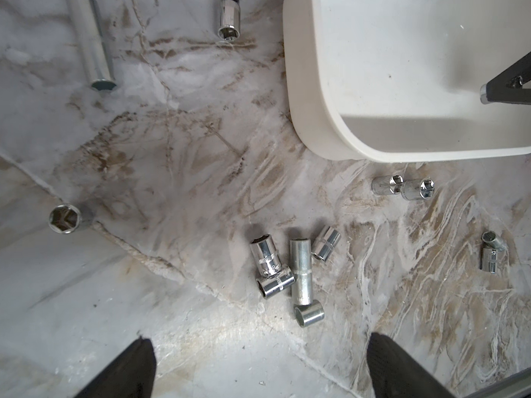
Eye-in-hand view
### Checking alignment with the short socket at (328, 237): does the arm go left or right? Answer in a sentence.
Aligning the TCP with the short socket at (328, 237) requires a shift to the right.

### Checking alignment with the white shallow tub at (399, 39): does the arm go left or right? Answer in a sentence.
Aligning the TCP with the white shallow tub at (399, 39) requires a shift to the right.

### How far ahead of the fingertips is the white shallow tub at (399, 39), measured along the gripper's pointing direction? Answer in a sentence.
Along the tool axis, the white shallow tub at (399, 39) sits beyond the tool tip by 22.5 cm.

### How far forward is the short socket at (328, 237), measured from the fingertips along where the gripper points? Answer in a sentence.
Measured along the approach axis, the fingertips are short of the short socket at (328, 237) by 11.1 cm.

